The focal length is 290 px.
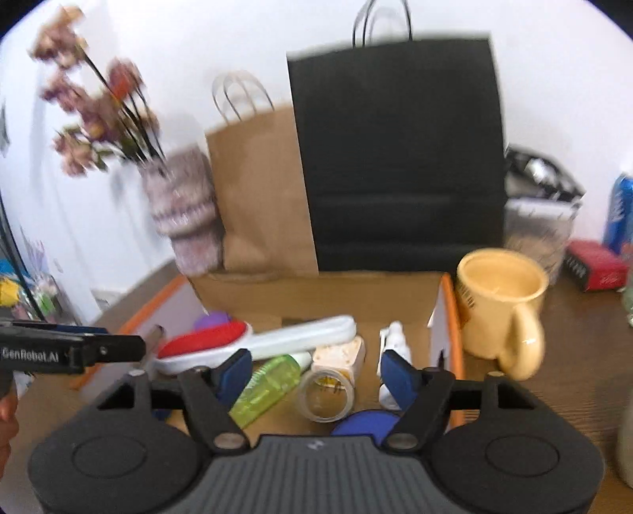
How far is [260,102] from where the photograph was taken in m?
0.427

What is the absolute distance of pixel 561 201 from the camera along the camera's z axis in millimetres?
257

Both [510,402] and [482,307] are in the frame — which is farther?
[482,307]

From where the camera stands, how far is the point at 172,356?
29.3 centimetres

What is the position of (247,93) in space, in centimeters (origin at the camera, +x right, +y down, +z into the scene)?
(-12.2, -33.2, 42.3)

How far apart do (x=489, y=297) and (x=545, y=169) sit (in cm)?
22.1

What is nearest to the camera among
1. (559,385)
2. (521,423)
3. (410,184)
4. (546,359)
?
(521,423)

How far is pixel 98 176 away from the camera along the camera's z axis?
26.27 inches

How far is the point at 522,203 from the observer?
278 mm

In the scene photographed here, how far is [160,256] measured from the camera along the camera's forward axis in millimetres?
739

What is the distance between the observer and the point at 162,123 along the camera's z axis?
50.3cm

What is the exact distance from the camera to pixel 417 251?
36.1cm

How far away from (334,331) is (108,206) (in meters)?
0.852

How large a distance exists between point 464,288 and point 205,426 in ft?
0.833

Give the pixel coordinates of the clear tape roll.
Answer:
(326,397)

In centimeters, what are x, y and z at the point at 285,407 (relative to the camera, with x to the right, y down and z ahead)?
(-3.0, 11.4, 25.7)

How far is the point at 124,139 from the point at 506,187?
586 mm
